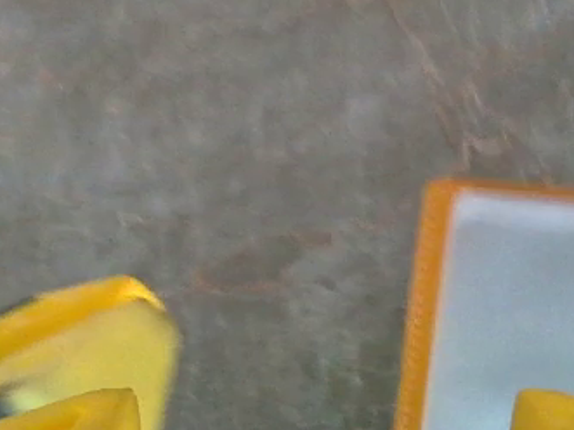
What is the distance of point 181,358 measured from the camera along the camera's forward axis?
0.262m

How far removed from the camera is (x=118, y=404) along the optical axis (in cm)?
8.9

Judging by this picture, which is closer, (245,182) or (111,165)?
(245,182)

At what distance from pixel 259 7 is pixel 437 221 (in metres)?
0.116

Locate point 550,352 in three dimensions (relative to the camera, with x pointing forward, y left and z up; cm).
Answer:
(14.9, -5.9, -3.0)

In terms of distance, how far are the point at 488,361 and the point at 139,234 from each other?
0.568ft

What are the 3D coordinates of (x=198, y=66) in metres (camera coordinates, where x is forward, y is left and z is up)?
(0.273, 0.036, 0.060)

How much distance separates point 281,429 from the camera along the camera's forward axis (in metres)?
0.222

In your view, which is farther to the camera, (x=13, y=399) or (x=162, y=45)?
(x=162, y=45)

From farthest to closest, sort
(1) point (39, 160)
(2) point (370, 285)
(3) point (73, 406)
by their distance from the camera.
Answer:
1. (1) point (39, 160)
2. (2) point (370, 285)
3. (3) point (73, 406)

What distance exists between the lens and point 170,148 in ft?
0.921

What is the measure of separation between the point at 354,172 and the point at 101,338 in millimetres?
93

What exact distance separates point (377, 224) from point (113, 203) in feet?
0.493

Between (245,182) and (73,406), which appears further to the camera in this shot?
(245,182)

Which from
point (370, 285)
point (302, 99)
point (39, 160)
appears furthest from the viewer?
point (39, 160)

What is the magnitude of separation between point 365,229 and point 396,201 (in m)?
0.014

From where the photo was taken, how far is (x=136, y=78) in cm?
30.6

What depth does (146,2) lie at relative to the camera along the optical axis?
307 mm

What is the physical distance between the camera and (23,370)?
0.480 ft

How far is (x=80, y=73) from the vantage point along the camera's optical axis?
0.344 m

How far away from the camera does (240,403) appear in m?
0.237

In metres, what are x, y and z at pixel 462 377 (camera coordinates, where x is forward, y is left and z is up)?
(0.164, -0.042, -0.039)

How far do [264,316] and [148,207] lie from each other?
8.4 cm
